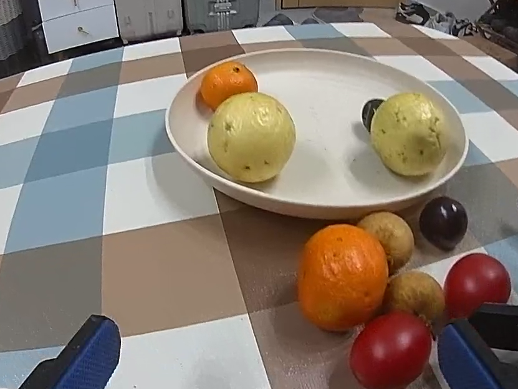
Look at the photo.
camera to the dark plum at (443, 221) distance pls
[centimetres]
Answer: approx. 17.7 centimetres
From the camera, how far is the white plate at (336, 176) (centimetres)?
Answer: approx. 22.3 centimetres
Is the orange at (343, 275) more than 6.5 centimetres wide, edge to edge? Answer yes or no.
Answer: no
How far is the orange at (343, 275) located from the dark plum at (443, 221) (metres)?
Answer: approx. 0.077 metres
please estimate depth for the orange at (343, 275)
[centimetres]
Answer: approx. 13.1 centimetres
